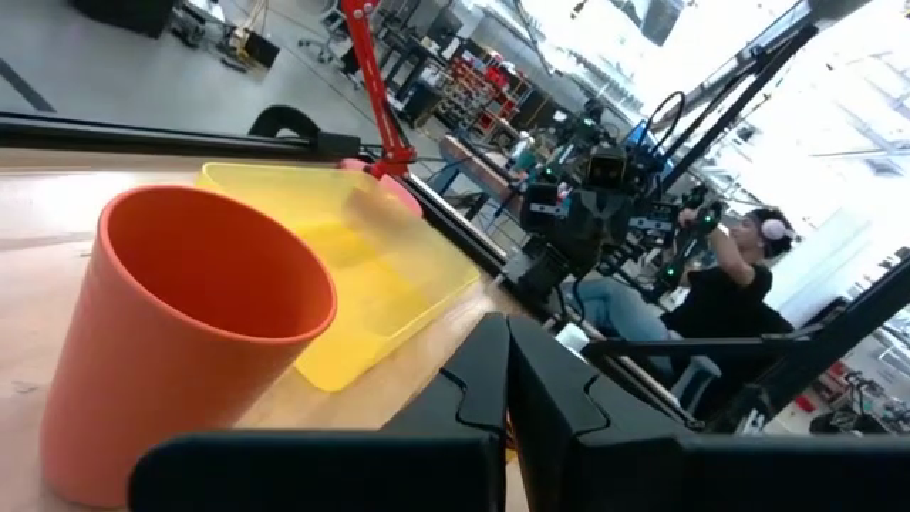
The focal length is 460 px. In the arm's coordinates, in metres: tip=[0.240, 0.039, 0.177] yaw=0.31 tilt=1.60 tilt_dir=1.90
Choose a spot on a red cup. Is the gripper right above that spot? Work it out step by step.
Red cup: pixel (186, 342)
Spot straight below the gripper: below the picture
Offset right in the picture: about -0.064 m
Offset up in the picture: about 0.025 m
Picture right, in the arm's axes = (cos(yaw), sin(yaw)) = (cos(0.31), sin(0.31)) = (0.952, 0.305)
Picture up, in the arm's axes = (-sin(yaw), cos(yaw)) = (-0.305, 0.952)
Move = offset right * picture right + offset up * picture up = -0.064 * (0.952, 0.305) + 0.025 * (-0.305, 0.952) = (-0.069, 0.004) m
Target = tip + move = (0.240, 0.039) + (-0.069, 0.004) = (0.171, 0.043) m
Distance to move = sqrt((-0.069)^2 + 0.004^2) = 0.069 m
Lined up (within 0.02 m)? 0.069 >= 0.02, so no
